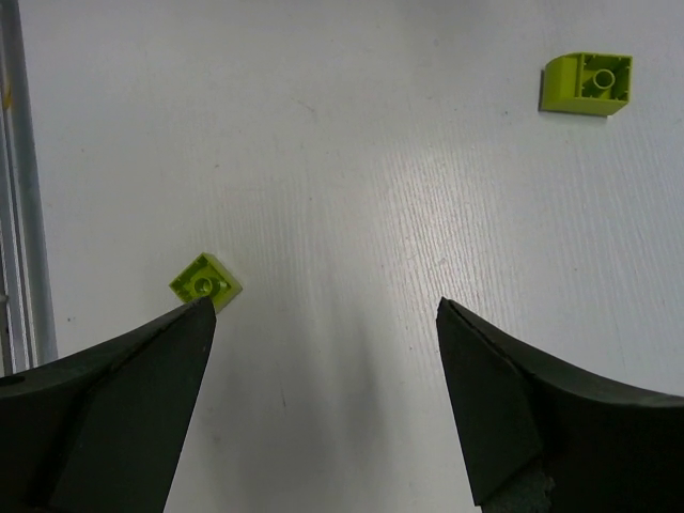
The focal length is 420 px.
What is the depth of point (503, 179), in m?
0.287
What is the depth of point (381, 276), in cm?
28.7
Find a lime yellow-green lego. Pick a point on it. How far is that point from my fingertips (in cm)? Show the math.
Where the fingertips would meet: at (324, 309), depth ≈ 14.9 cm
Lime yellow-green lego: at (583, 82), depth ≈ 27.6 cm
Forward = object depth − fingertip depth = 27.6 − 14.9 = 12.7 cm
Right of the fingertips ≈ 16.7 cm
Down from the fingertips ≈ -13.6 cm
Total distance = √(forward² + right² + down²) = √(12.7² + 16.7² + (-13.6)²) = 25.0 cm
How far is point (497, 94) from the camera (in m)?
0.292
